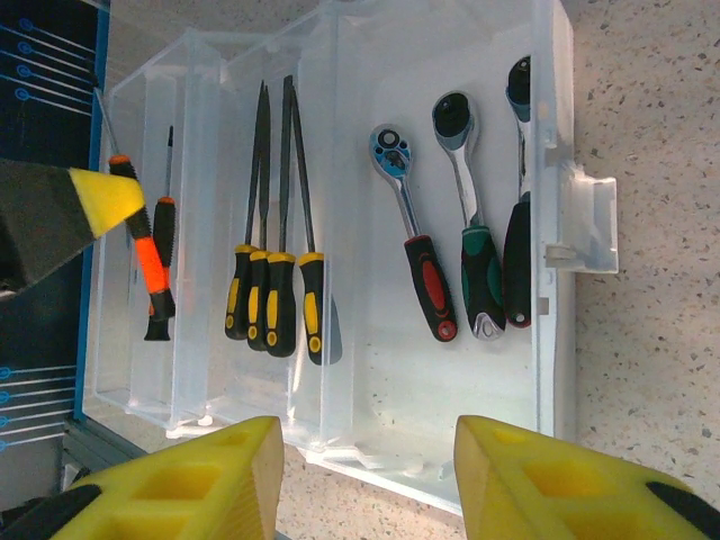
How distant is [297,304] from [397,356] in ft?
0.27

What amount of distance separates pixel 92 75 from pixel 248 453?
35.12 inches

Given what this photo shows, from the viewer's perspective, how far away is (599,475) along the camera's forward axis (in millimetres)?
66

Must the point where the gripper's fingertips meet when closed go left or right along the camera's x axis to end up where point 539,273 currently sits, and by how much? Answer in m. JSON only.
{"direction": "right", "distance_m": 0.070}

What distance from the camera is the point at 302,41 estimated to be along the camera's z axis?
0.849 feet

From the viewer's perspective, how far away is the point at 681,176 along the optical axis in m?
0.21

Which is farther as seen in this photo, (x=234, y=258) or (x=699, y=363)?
(x=234, y=258)

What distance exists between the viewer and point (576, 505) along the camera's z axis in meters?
0.06

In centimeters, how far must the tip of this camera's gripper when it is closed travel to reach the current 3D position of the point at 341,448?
14.3

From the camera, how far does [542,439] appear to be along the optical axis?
77mm

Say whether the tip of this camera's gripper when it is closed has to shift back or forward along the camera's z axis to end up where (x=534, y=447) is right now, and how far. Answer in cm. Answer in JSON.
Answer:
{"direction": "back", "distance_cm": 2.0}

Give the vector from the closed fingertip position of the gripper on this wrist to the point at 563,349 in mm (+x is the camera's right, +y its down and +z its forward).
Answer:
(86, -2, 96)

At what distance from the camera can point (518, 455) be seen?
71 millimetres

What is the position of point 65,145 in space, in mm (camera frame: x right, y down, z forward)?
(-491, -214, 723)

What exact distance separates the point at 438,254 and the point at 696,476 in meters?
0.17

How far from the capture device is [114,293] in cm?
32.5

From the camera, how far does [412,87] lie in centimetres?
30.6

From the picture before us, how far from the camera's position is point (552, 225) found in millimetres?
174

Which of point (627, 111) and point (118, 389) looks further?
point (118, 389)

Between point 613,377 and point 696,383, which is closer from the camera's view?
point 696,383

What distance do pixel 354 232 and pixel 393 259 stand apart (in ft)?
0.14

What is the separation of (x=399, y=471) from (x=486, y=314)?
95mm

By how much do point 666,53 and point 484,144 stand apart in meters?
0.10

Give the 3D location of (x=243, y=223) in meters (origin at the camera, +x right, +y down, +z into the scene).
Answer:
(-0.079, -0.034, 0.296)

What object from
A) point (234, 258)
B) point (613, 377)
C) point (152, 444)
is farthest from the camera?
point (152, 444)

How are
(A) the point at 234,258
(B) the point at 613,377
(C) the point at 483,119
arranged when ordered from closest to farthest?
(B) the point at 613,377, (C) the point at 483,119, (A) the point at 234,258

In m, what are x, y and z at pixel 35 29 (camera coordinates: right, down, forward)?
(-0.516, -0.387, 0.691)
